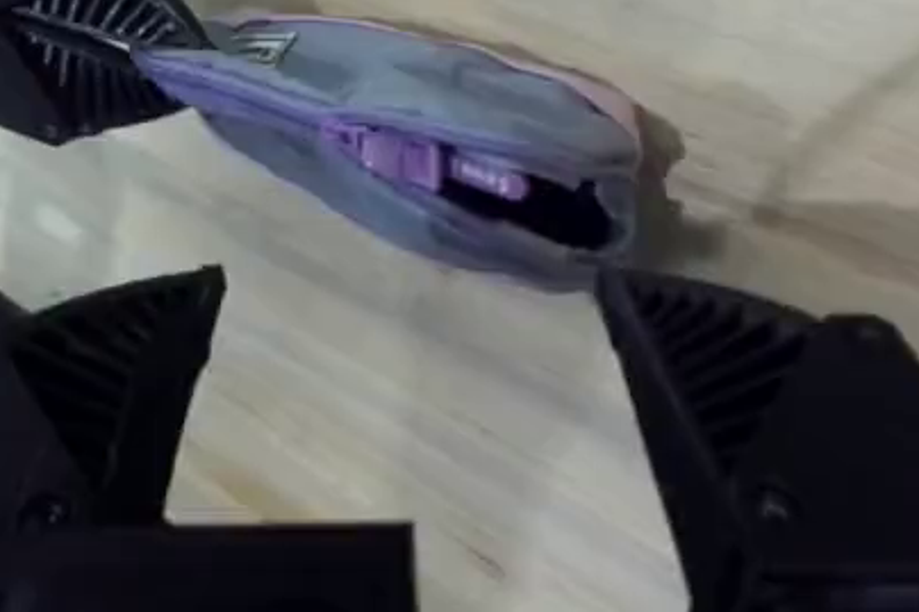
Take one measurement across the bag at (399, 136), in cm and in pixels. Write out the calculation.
Real size ≈ 20.3 cm
Endpoints: (135, 58), (639, 207)
Apparent size = √((639 − 135)² + (207 − 58)²) = 526 px
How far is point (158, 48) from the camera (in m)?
0.33
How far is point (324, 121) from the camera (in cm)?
28.9
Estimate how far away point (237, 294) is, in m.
0.46
